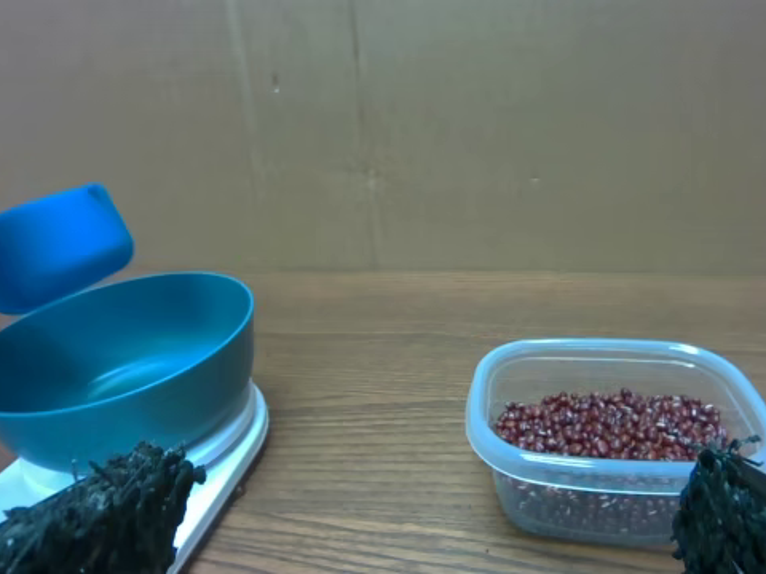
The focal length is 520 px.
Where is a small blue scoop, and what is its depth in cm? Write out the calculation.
Position in the image: (32, 254)
Opposite edges: (33, 202), (34, 309)
Apparent size = sqrt((34 - 33)^2 + (309 - 202)^2) = 107 px
True size ≈ 5.8 cm
Distance = focal length * true size / apparent size = 520 * 5.8 / 107 = 28.2 cm
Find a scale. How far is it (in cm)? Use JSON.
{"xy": [227, 452], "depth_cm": 33.3}
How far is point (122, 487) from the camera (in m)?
0.075
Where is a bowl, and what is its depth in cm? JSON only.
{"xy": [114, 372], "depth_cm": 38.4}
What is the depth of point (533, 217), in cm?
60.2
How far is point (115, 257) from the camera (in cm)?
29.5
